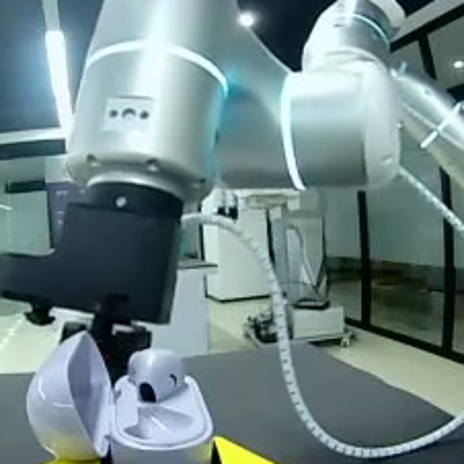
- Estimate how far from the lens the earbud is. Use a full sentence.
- The picture puts the earbud at a depth of 0.117 m.
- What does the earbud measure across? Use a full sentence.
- Width-wise, the earbud comes in at 0.016 m.
